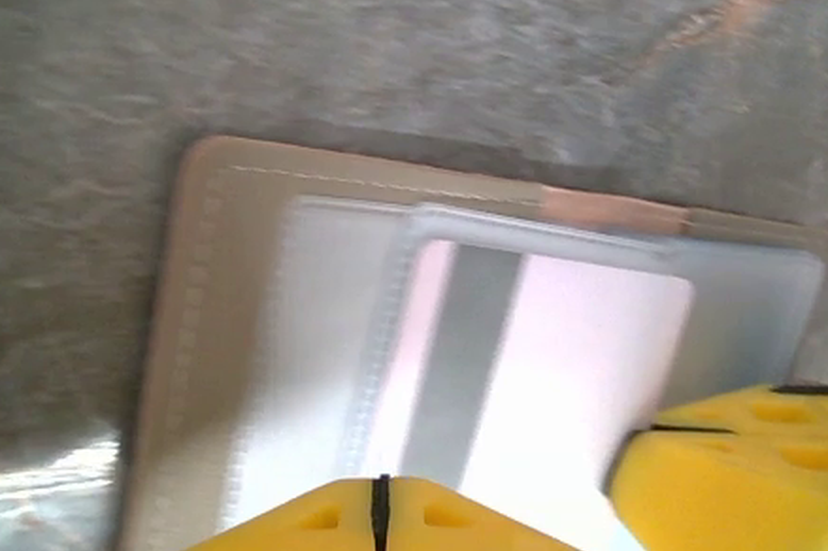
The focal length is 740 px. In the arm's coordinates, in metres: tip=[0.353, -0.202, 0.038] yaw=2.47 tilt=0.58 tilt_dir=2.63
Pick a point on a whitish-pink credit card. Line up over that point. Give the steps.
Whitish-pink credit card: at (578, 365)
Where the gripper would land: (300, 433)
Gap right in the picture: about 0.054 m
Gap up in the picture: about -0.003 m
Picture right, in the arm's axes = (cos(yaw), sin(yaw)) = (cos(2.47), sin(2.47)) = (-0.783, 0.622)
Picture up, in the arm's axes = (-sin(yaw), cos(yaw)) = (-0.622, -0.783)
Move = gap right * picture right + gap up * picture up = 0.054 * (-0.783, 0.622) + (-0.003) * (-0.622, -0.783) = (-0.040, 0.036) m
Target = tip + move = (0.353, -0.202) + (-0.040, 0.036) = (0.313, -0.166) m
Length of the move = sqrt((-0.040)^2 + 0.036^2) = 0.054 m
Lined up already (within 0.02 m)? 0.054 >= 0.02, so no
